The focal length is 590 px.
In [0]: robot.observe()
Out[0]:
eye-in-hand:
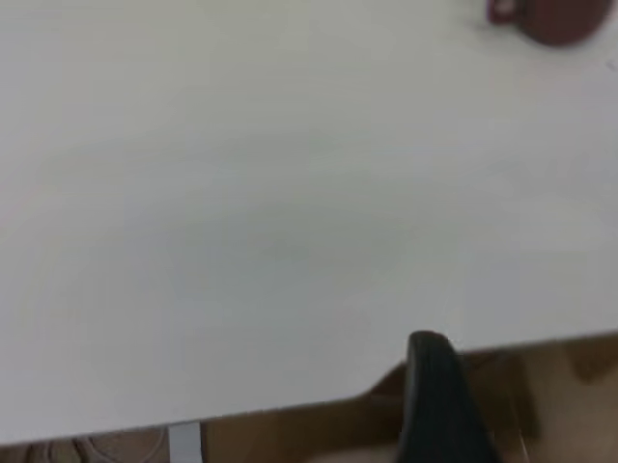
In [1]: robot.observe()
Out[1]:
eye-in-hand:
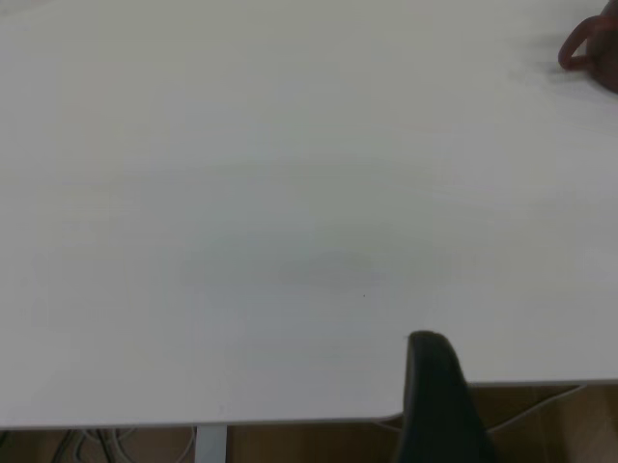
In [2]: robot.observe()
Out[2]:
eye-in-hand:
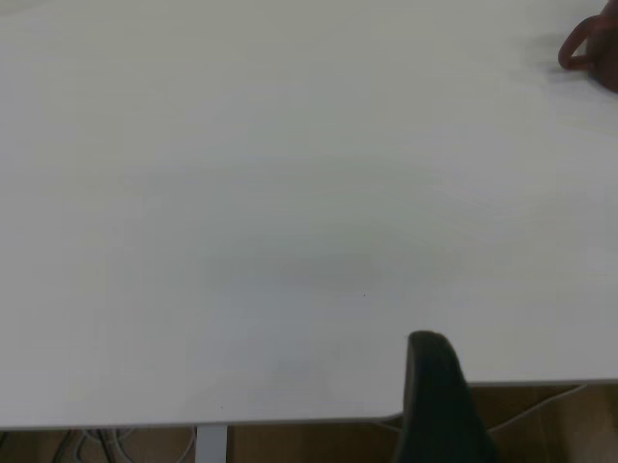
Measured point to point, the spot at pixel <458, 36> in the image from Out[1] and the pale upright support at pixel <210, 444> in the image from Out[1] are 37.9in apart.
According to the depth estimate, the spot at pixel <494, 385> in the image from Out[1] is 18.5in from the camera.
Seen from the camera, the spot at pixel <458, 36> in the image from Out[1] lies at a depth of 24.4in.
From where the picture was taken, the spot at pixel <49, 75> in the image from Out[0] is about 22.4in away.
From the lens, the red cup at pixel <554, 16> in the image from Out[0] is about 21.9in away.
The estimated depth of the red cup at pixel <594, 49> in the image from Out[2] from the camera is 22.5in.
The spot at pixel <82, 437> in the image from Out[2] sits 53.7in from the camera.
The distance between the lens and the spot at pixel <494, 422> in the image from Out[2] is 51.7in.
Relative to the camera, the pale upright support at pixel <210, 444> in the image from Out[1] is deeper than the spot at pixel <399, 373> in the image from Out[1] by 30.2in.
